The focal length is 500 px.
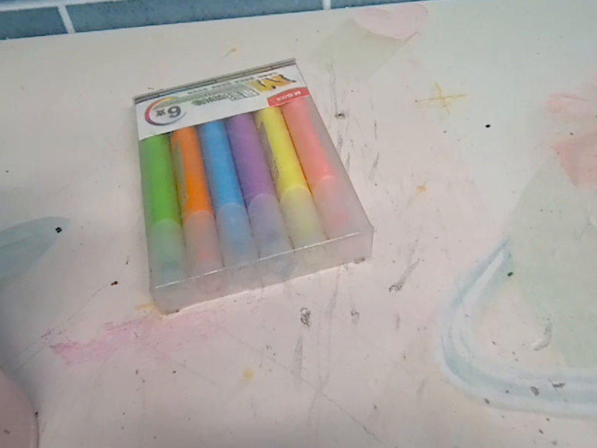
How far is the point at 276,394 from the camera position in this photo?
0.192 meters

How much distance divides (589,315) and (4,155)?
325mm

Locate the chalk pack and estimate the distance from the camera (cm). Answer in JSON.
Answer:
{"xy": [249, 188], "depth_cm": 25.0}

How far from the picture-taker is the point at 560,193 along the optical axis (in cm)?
24.6

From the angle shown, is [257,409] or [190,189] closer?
[257,409]

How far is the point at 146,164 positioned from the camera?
0.874ft

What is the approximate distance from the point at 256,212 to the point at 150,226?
5.0cm

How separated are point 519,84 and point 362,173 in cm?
11.8

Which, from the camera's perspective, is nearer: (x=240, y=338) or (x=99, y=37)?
(x=240, y=338)

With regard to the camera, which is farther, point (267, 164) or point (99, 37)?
point (99, 37)

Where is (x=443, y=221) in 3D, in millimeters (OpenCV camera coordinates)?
(69, 0, 242)

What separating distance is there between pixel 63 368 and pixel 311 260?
0.114 meters

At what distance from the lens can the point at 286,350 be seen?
204mm

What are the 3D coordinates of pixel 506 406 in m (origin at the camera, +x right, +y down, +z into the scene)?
(0.076, 0.063, 0.181)

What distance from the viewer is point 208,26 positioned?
388 millimetres

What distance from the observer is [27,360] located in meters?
0.211

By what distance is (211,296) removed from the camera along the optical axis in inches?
8.77

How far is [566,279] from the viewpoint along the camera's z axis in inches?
8.46
